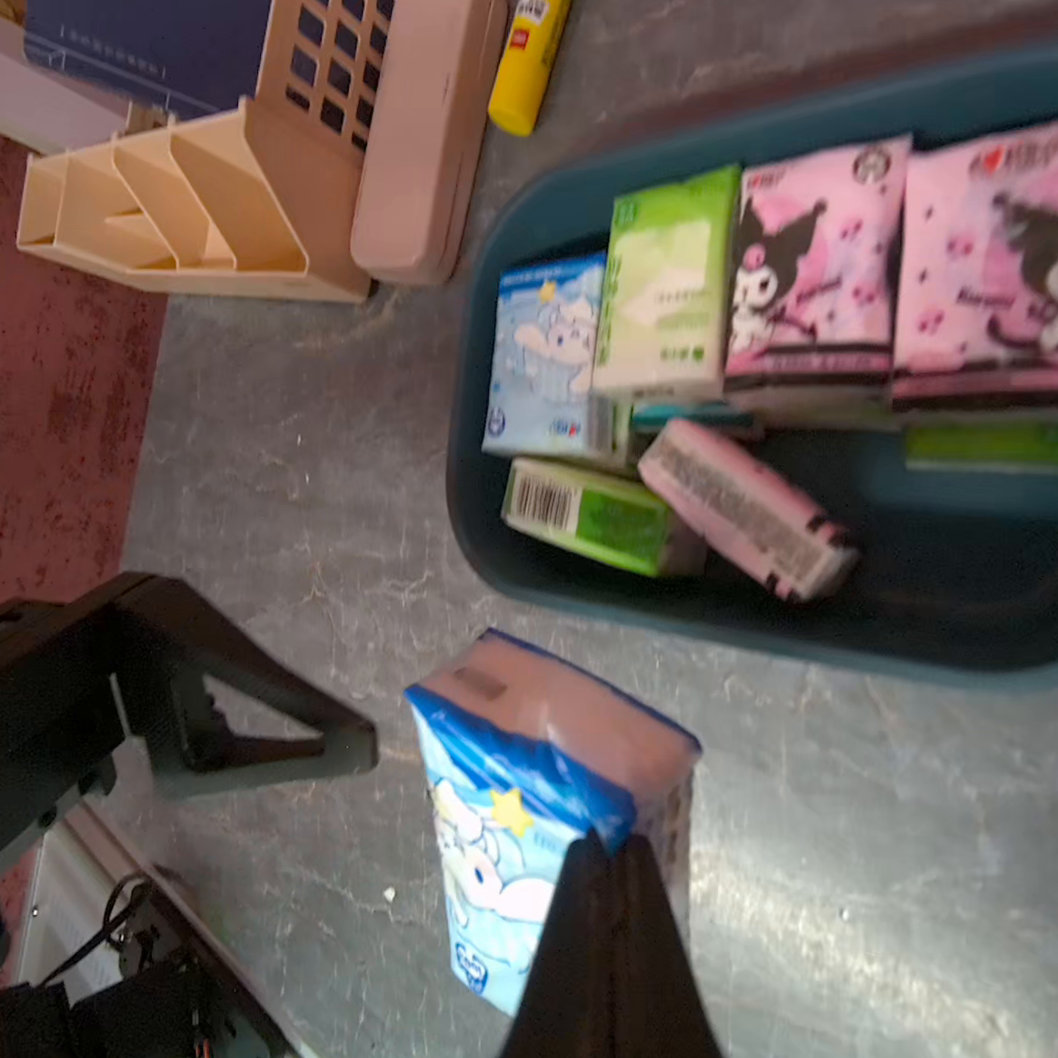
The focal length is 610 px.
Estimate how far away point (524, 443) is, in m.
0.248
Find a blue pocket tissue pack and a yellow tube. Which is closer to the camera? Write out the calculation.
Blue pocket tissue pack: pixel (546, 414), depth ≈ 24.4 cm
Yellow tube: pixel (510, 80), depth ≈ 31.9 cm
Comparison: 24.4 < 31.9
Answer: blue pocket tissue pack
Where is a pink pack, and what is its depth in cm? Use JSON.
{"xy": [1007, 307], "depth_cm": 16.6}
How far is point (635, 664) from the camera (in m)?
0.284
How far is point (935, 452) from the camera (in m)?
0.201
